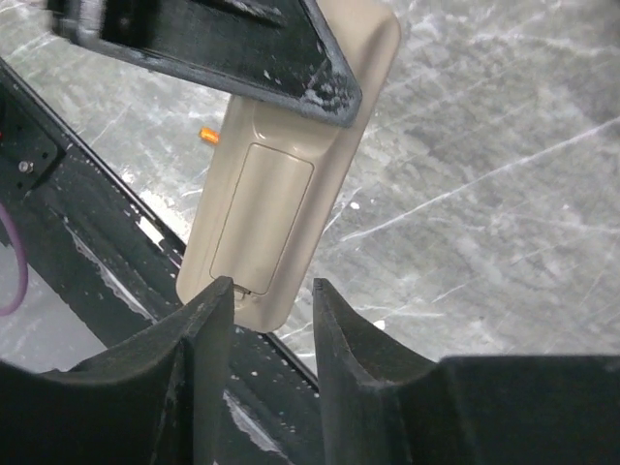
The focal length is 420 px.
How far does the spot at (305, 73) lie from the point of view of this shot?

around 12.8 cm

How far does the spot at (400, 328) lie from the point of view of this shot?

around 37.0 cm

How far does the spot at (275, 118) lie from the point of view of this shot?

around 14.2 cm

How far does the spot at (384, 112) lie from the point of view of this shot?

around 37.0 cm

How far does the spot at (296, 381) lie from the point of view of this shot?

around 37.7 cm

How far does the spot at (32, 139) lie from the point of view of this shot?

around 39.4 cm

